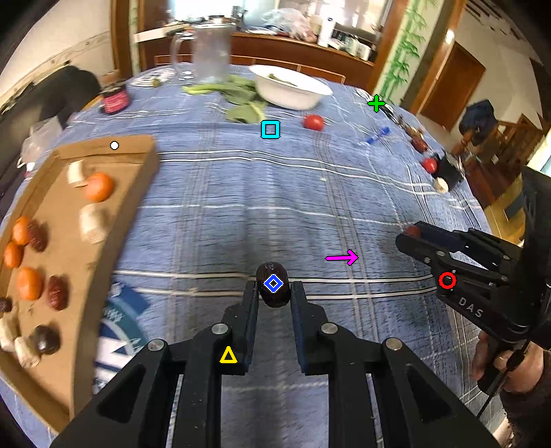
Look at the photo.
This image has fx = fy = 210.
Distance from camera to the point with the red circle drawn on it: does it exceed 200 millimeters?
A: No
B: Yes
A: No
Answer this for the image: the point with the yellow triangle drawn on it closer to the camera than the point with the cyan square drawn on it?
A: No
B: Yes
B: Yes
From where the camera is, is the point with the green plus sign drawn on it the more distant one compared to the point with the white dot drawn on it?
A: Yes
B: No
A: Yes
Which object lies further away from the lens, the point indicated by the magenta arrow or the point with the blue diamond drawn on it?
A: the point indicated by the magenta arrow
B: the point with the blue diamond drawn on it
A: the point indicated by the magenta arrow
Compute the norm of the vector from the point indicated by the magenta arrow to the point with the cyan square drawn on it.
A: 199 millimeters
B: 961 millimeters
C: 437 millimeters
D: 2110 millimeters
A: 199 millimeters
